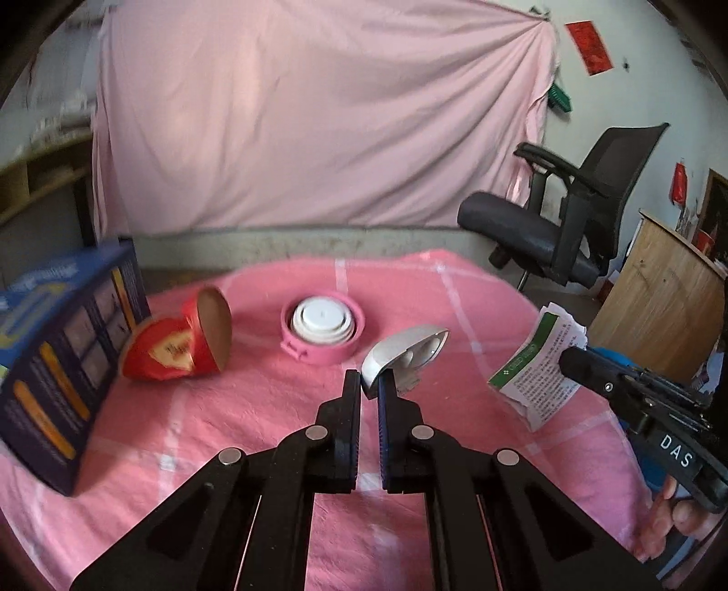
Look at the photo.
Of the point at (539, 222) and the point at (467, 280), the one with the larger depth is the point at (539, 222).
In camera coordinates, the point at (317, 127) has a depth of 83.0 centimetres.
The camera is separated from the point at (590, 406) by 16.6 centimetres.
Measured point to point, the point at (467, 280) and the point at (590, 406) are 18.1 centimetres apart.
In this photo, of the point at (282, 349) and the point at (404, 234), the one closer to the camera is the point at (282, 349).
The point at (240, 319) sits 19.8 centimetres from the camera.
